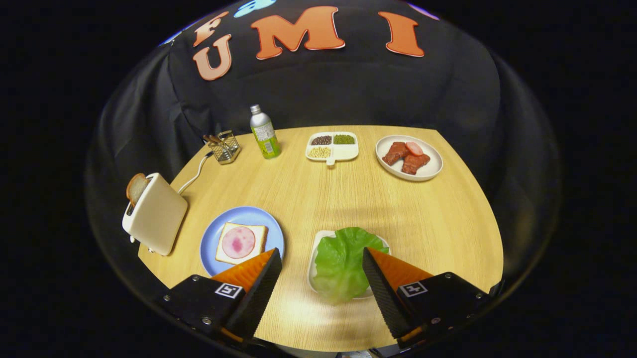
Find the distance between the table at [438, 219] and the camera. Reply in plain English.
The table at [438, 219] sits about 27.9 cm away.

Find the distance between the leafy greens at [343, 261] and the camera. Reply in plain English.
The leafy greens at [343, 261] sits about 16.6 cm away.

Find the distance between pixel [196, 200] and the camera. Reply in plain English.
Pixel [196, 200] sits about 41.4 cm away.

Find the distance between pixel [213, 214] and the camera. Reply in plain English.
Pixel [213, 214] sits about 36.5 cm away.

Find the distance between pixel [362, 137] and the camera. Reply in plain English.
Pixel [362, 137] sits about 53.1 cm away.

Find the distance between pixel [401, 81] and the camera. Reply in plain English.
Pixel [401, 81] sits about 44.7 cm away.

